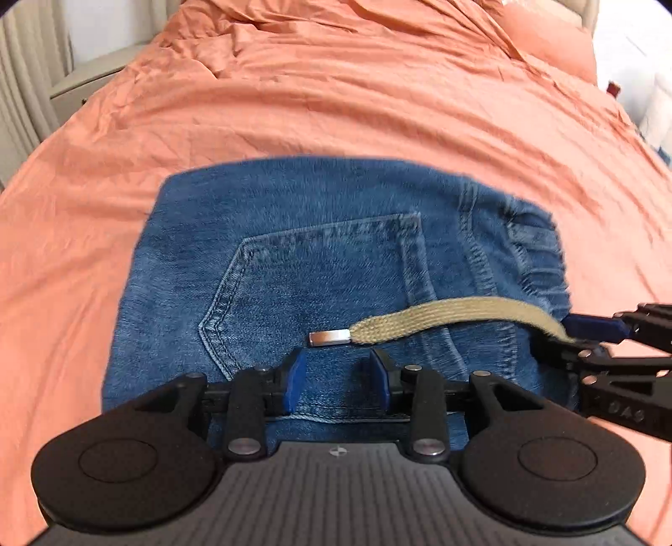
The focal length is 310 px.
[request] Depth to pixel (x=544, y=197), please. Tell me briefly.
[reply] 11.6 in from the camera.
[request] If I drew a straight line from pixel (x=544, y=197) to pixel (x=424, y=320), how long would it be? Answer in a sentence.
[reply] That's roughly 10.5 in.
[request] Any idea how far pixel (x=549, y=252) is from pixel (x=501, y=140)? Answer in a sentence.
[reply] They're about 9.5 in apart.
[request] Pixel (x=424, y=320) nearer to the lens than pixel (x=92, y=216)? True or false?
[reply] True.
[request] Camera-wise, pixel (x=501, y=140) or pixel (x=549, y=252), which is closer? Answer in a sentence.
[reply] The nearer one is pixel (x=549, y=252).
